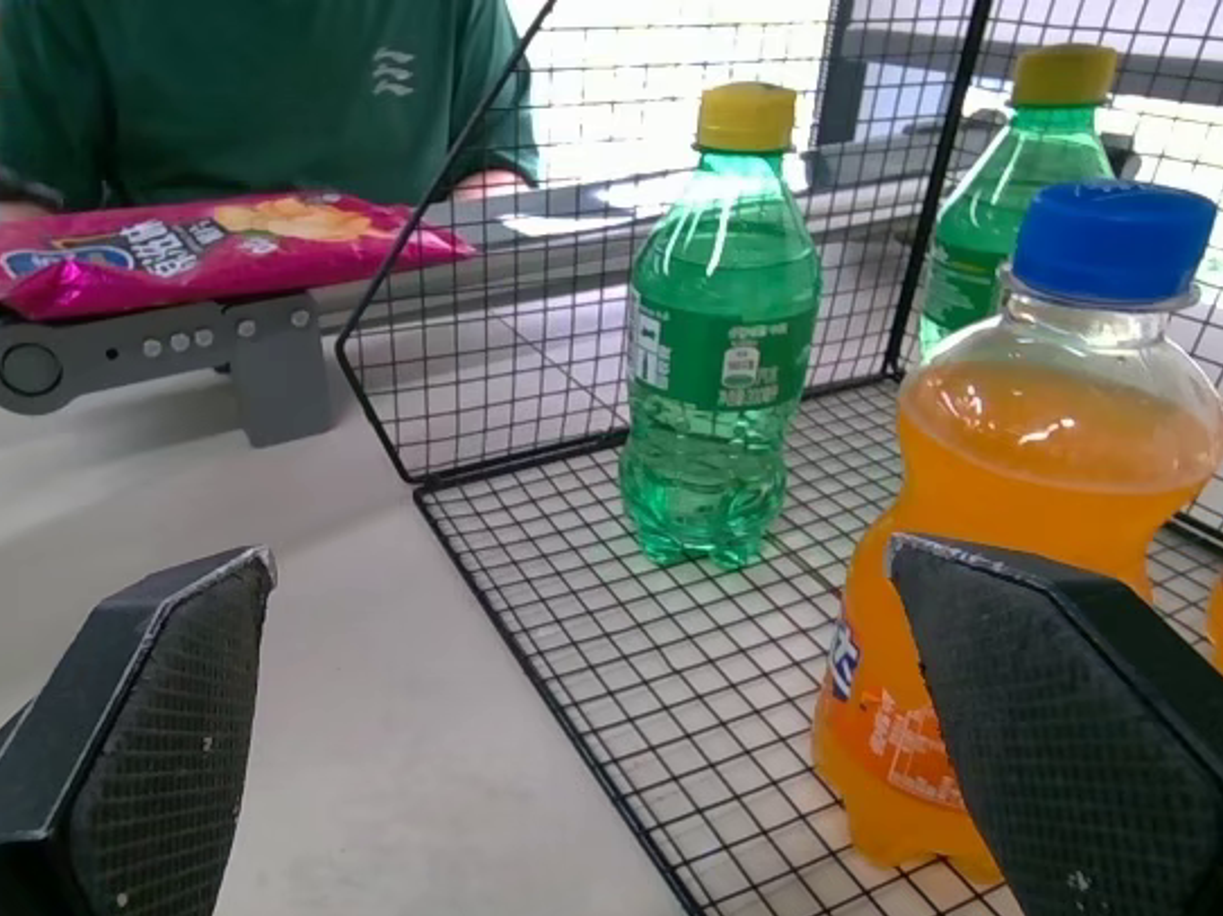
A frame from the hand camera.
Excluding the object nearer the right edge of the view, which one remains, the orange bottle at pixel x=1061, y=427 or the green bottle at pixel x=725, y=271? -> the green bottle
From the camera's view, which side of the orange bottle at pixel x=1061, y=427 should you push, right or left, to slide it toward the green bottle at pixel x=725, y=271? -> right
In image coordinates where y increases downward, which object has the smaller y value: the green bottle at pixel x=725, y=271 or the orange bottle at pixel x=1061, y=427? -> the green bottle
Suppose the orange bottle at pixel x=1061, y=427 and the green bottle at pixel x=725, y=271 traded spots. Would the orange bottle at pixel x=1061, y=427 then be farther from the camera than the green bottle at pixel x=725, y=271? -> yes
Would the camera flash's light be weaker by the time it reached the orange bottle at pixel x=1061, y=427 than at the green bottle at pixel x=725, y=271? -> no
